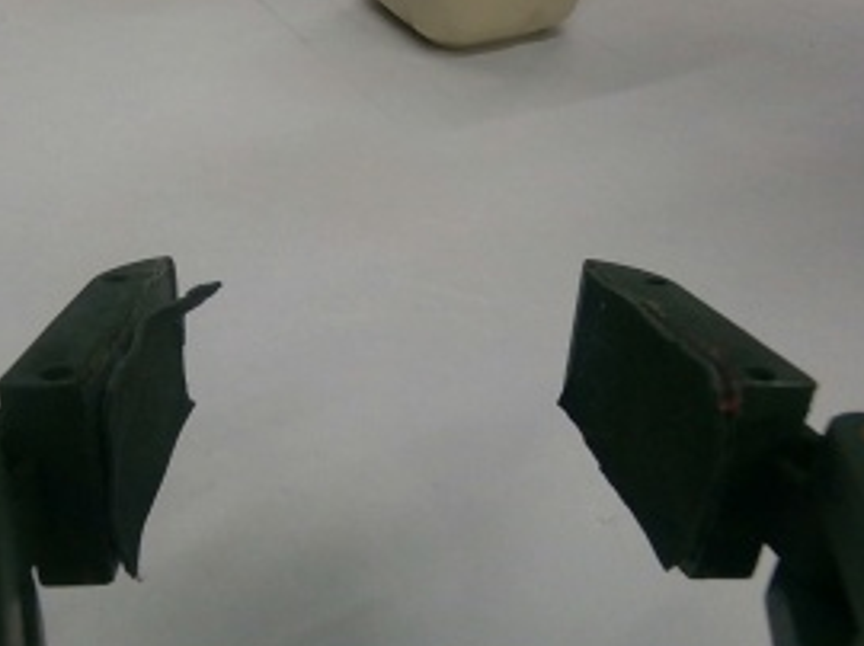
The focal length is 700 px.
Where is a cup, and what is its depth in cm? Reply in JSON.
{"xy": [478, 4], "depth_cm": 27.0}
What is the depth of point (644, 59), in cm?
29.3
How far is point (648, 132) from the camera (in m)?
0.254
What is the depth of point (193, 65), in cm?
27.0
